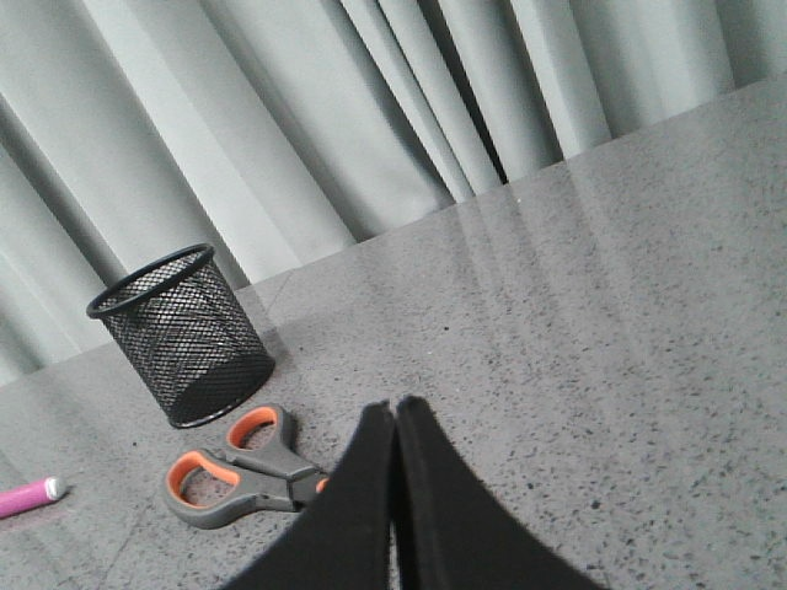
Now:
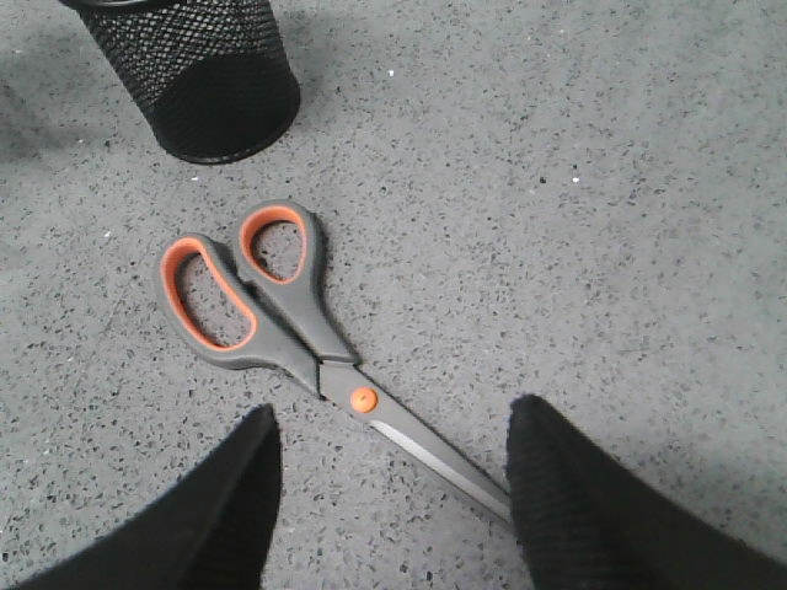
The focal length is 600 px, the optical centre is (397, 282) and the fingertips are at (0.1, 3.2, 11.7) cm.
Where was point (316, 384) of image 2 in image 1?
[288, 494]
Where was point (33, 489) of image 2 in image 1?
out of view
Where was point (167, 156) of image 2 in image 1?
[178, 431]
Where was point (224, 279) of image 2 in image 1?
[214, 464]
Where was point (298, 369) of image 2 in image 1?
[272, 489]
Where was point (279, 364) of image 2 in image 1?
[258, 494]
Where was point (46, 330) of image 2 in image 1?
[74, 568]
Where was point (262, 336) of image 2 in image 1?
[243, 482]
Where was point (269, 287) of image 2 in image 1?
[249, 454]
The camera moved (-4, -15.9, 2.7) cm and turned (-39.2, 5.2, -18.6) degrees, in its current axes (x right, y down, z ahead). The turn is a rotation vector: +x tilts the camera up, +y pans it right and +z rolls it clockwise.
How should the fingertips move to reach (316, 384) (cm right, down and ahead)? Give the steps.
In image 1: (288, 494)
Lens distortion: small
With the camera's turn undone = (288, 494) rotated by (39.2, -5.2, 18.6) degrees = (232, 14)
Disparity in y = 14 − 384 = -370 px
Pixels from centre = 14 − 282 = -268 px
Depth = (focal length × move down − pixels from centre × move ahead) ÷ disparity = (600 × (-15.9) − (-268) × 2.7) ÷ (-370) = (-9540 − (-723.6)) ÷ (-370) = -8816.4 ÷ (-370) = 23.8 cm
Right of the camera = (x − centre x) × depth ÷ focal length = (316 − 397) × 23.8 ÷ 600 = -3.2 cm
Down from the camera = (y − centre y) × depth ÷ focal length = (384 − 282) × 23.8 ÷ 600 = 4.0 cm
From the fingertips = (right, down, depth) − fingertips = (-3.2, 4.0, 23.8) − (0.1, 3.2, 11.7) = (-3.3, 0.8, 12.1) cm
Between the fingers? no
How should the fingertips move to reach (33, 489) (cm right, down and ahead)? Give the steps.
In image 1: out of view, so can't triangulate
Depth ≈ 24.1 cm
Right of the camera ≈ -14.5 cm
Down from the camera ≈ 8.2 cm
From the fingertips = (right, down, depth) − fingertips = (-14.5, 8.2, 24.1) − (0.1, 3.2, 11.7) = (-14.6, 5.0, 12.4) cm
Between the fingers? no
